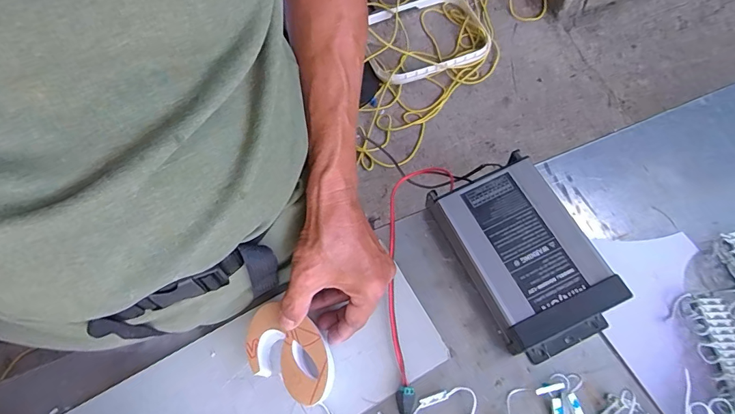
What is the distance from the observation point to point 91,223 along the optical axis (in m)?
0.228

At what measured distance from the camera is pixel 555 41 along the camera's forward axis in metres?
1.534

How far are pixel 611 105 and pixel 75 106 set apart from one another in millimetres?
1577

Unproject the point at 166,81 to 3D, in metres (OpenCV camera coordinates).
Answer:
(-0.112, -0.070, 0.231)

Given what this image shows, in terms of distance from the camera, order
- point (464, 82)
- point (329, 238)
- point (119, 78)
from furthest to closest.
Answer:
point (464, 82) → point (329, 238) → point (119, 78)

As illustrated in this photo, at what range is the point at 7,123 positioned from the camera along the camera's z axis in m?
0.203

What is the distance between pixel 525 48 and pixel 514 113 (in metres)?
0.298

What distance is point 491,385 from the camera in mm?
392

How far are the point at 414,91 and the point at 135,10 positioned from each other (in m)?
1.347

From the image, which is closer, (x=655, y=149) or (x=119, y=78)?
(x=119, y=78)

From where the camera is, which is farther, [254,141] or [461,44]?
[461,44]

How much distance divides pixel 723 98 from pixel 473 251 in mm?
395

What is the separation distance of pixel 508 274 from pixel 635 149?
0.843ft

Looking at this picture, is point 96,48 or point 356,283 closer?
point 96,48

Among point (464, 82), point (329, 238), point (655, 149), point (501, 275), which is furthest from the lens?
point (464, 82)

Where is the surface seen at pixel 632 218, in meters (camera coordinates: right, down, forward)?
(0.289, 0.012, 0.452)

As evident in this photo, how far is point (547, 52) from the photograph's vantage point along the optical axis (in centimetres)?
152.8

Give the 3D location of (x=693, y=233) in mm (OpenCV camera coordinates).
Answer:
(345, 28, 440)

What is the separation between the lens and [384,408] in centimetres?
38.7

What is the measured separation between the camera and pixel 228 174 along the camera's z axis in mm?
263

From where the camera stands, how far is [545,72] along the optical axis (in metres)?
1.494

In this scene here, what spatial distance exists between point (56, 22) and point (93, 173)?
85mm

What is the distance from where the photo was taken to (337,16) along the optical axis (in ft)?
1.116
